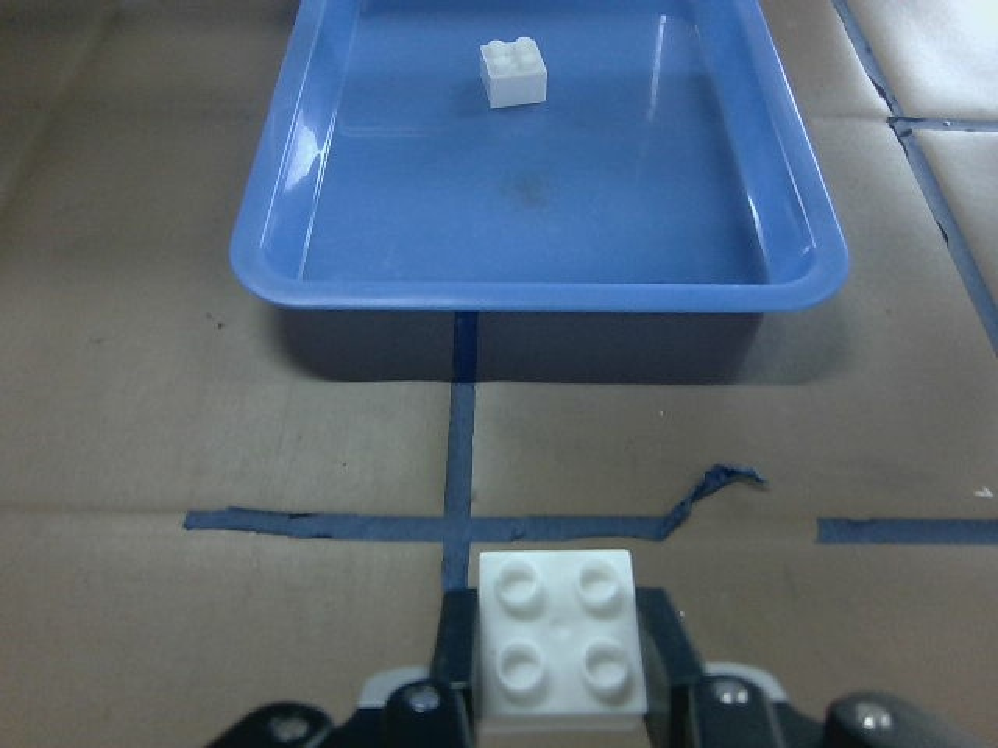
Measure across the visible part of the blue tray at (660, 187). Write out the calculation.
True span ≈ 26.3 cm
Edge pixels: (256, 155), (813, 155)
Span in pixels = 813 - 256 = 557 px
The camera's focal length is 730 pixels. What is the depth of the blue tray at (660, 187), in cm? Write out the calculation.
Depth = focal length · true span / span in pixels = 730 · 26.3 / 557 = 34.5 cm
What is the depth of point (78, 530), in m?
0.270
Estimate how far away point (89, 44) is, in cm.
45.1
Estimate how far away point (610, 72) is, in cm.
43.2
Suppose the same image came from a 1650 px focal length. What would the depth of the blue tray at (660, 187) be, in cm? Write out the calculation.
Depth = focal length · true span / span in pixels = 1650 · 26.3 / 557 = 77.9 cm
